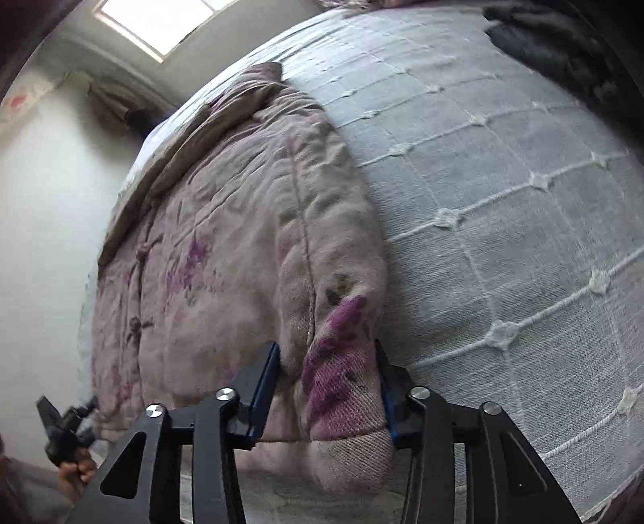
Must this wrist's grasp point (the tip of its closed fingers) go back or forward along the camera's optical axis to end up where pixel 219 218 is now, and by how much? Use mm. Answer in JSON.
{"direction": "forward", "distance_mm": 52}

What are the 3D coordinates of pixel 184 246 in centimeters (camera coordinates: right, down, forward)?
(-12.9, -3.4, 20.3)

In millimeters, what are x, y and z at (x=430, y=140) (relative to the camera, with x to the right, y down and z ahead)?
(78, -104, 149)

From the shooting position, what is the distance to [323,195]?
123mm

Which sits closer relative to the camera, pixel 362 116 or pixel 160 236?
pixel 362 116

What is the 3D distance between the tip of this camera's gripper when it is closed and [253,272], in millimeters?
59

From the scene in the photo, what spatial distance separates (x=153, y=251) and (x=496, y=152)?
361 millimetres

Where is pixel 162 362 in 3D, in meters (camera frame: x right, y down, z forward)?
(-0.136, 0.068, 0.170)

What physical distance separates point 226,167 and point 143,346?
19.9 cm

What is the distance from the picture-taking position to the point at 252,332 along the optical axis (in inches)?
4.99

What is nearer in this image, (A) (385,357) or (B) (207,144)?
(A) (385,357)

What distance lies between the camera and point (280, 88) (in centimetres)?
23.8

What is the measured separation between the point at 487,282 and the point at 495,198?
54 mm

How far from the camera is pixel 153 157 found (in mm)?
312

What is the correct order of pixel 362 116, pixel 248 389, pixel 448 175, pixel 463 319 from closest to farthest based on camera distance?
pixel 248 389 < pixel 463 319 < pixel 448 175 < pixel 362 116

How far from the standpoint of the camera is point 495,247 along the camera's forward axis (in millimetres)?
106

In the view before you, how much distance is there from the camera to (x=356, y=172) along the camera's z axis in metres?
0.14

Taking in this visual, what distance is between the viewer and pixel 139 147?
5.613 ft

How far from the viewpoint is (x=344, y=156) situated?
0.15 m

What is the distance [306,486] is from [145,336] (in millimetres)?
208

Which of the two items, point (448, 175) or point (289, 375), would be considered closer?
point (289, 375)

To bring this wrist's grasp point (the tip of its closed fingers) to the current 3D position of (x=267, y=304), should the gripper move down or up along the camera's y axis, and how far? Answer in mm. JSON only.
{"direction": "up", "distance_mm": 25}

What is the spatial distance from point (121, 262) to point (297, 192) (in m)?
0.39

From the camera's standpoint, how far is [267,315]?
0.12m

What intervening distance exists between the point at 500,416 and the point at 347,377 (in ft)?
0.19

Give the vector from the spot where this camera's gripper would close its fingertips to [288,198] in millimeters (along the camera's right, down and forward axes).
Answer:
(-21, -83, 3)

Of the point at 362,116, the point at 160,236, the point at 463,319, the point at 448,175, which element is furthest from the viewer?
the point at 160,236
